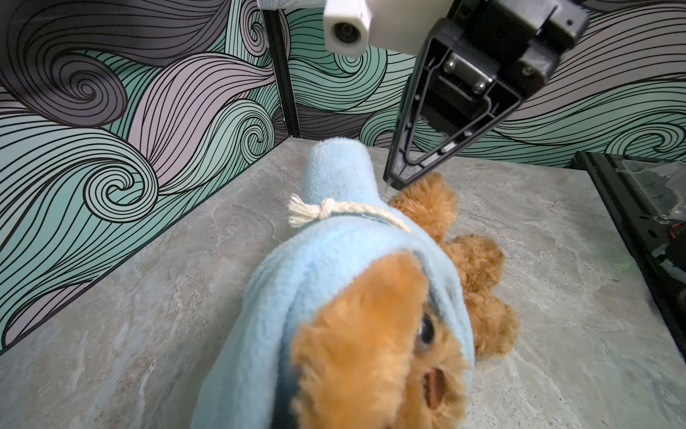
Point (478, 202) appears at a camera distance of 432 mm.
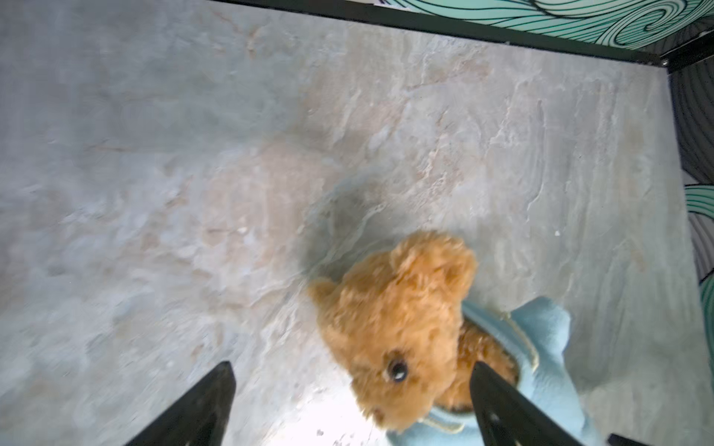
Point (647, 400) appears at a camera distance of 377 mm.
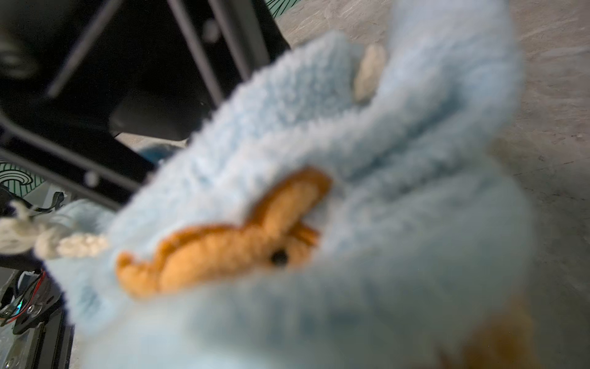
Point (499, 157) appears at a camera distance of 175 mm.
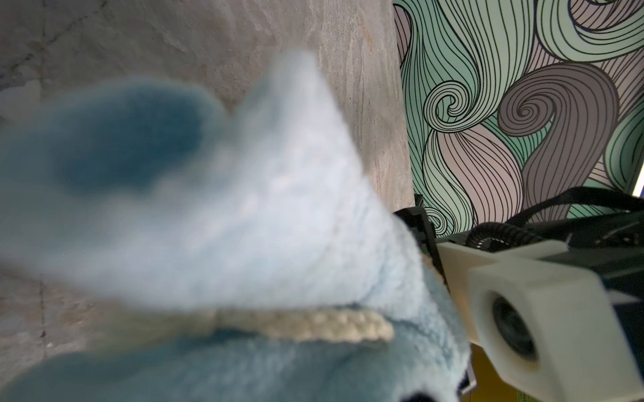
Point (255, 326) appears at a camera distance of 62 mm.
